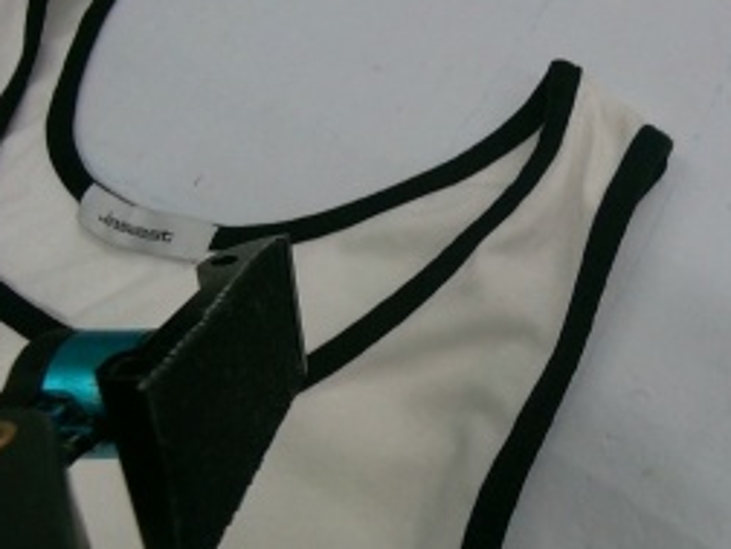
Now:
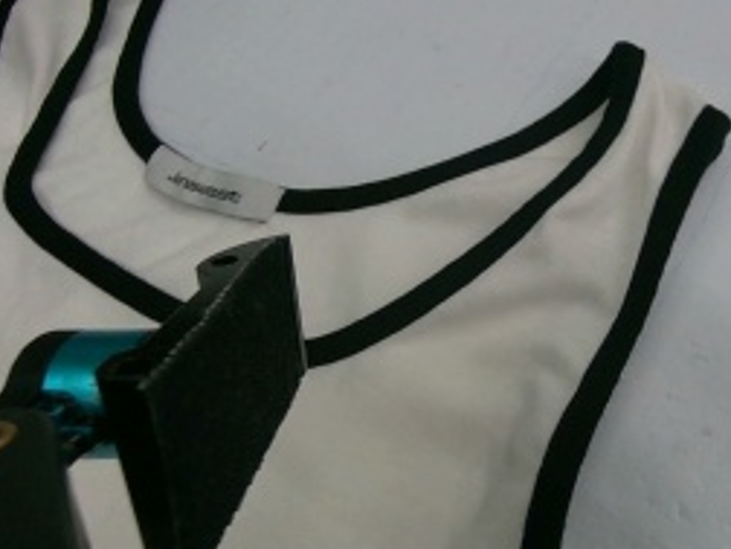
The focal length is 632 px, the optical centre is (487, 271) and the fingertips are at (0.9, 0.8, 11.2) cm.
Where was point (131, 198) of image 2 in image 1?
[63, 242]
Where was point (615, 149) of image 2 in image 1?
[550, 175]
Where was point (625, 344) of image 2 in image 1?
[558, 385]
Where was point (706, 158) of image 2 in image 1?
[644, 182]
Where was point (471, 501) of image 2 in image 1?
out of view
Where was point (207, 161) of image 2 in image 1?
[141, 198]
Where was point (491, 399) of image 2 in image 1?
[423, 446]
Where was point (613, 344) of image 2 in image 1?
[547, 385]
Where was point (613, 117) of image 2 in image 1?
[548, 141]
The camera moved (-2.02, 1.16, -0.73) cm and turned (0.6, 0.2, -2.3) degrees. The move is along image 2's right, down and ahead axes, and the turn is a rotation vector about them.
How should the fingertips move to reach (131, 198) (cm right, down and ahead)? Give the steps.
Same point in image 1: (63, 242)
Lens distortion: small
With the camera's turn undone = (63, 242) rotated by (-0.6, -0.2, 2.3) degrees = (61, 232)
Disparity in x = 61 - 131 = -70 px
Pixels from centre = 61 - 487 = -426 px
Depth = (focal length · move right - pixels from centre · move ahead) / disparity = (632 · (-2.02) - (-426) · (-0.73)) / (-70) = (-1276.64 - 310.98) / (-70) = -1587.62 / (-70) = 22.7 cm
Right of the camera = (x - centre x) · depth / focal length = (131 - 487) · 22.7 / 632 = -12.8 cm
Down from the camera = (y - centre y) · depth / focal length = (198 - 271) · 22.7 / 632 = -2.6 cm
Offset = (right, down, depth) - fingertips = (-12.8, -2.6, 22.7) - (0.9, 0.8, 11.2) = (-13.7, -3.4, 11.5) cm
Between the fingers? no
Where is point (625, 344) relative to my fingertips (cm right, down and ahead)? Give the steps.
Same point in image 1: (558, 385)
Lens distortion: small
With the camera's turn undone = (558, 385) rotated by (-0.6, -0.2, 2.3) degrees = (551, 395)
Disparity in x = 551 - 625 = -74 px
Pixels from centre = 551 - 487 = 64 px
Depth = (focal length · move right - pixels from centre · move ahead) / disparity = (632 · (-2.02) - 64 · (-0.73)) / (-74) = (-1276.64 - (-46.72)) / (-74) = -1229.92 / (-74) = 16.6 cm
Right of the camera = (x - centre x) · depth / focal length = (625 - 487) · 16.6 / 632 = 3.6 cm
Down from the camera = (y - centre y) · depth / focal length = (344 - 271) · 16.6 / 632 = 1.9 cm
Offset = (right, down, depth) - fingertips = (3.6, 1.9, 16.6) - (0.9, 0.8, 11.2) = (2.7, 1.1, 5.4) cm
Between the fingers? no
